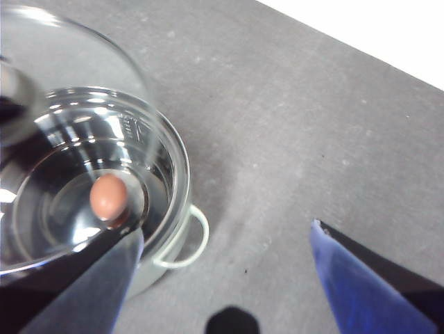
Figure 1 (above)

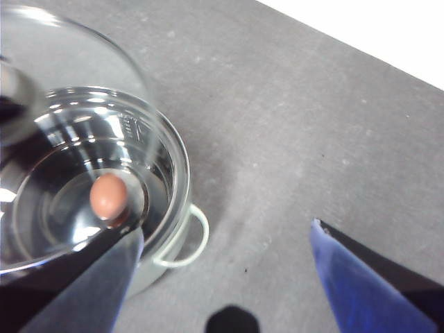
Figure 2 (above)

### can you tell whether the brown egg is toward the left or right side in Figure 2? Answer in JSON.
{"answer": "left"}

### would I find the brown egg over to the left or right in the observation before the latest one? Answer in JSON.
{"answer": "left"}

